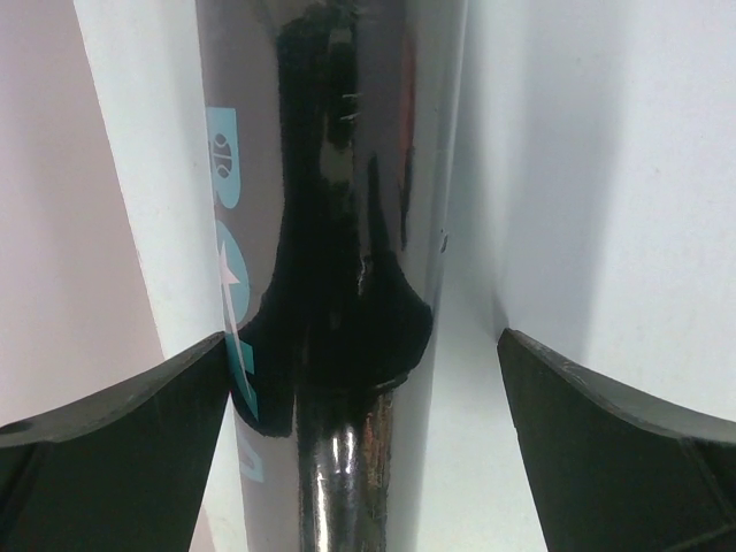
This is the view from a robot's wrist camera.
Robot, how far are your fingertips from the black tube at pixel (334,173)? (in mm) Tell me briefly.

Around 69 mm, I'd say.

